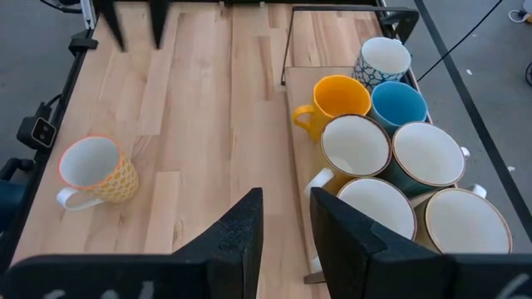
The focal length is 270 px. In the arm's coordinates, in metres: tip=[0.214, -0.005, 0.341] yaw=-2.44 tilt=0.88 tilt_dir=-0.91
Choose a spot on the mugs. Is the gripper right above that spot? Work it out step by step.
Mugs: pixel (391, 158)
Where the gripper would land: (260, 277)
Gap right in the picture ≈ 0.161 m
Gap up in the picture ≈ 0.127 m
Picture right, in the arm's axes = (cos(yaw), sin(yaw)) = (cos(-2.44), sin(-2.44)) = (-0.764, -0.645)
Picture up, in the arm's axes = (-sin(yaw), cos(yaw)) = (0.645, -0.764)
Move = gap right * picture right + gap up * picture up = 0.161 * (-0.764, -0.645) + 0.127 * (0.645, -0.764) = (-0.041, -0.201) m
Goal = tip + move = (0.214, -0.005) + (-0.041, -0.201) = (0.173, -0.206) m
Length of the move = sqrt((-0.041)^2 + (-0.201)^2) = 0.205 m
Lined up (within 0.02 m)? 0.205 >= 0.02, so no
